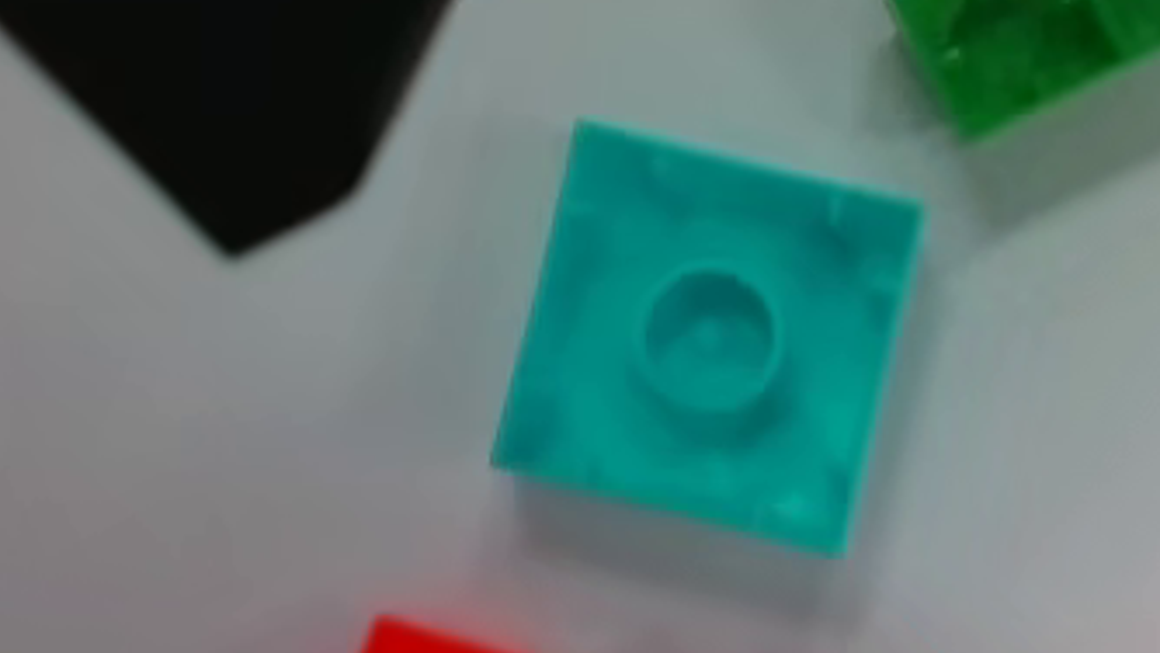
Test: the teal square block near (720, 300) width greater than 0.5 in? yes
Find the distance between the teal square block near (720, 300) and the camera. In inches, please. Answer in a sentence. Along the camera's viewing axis, the teal square block near (720, 300) is 7.4 in out.
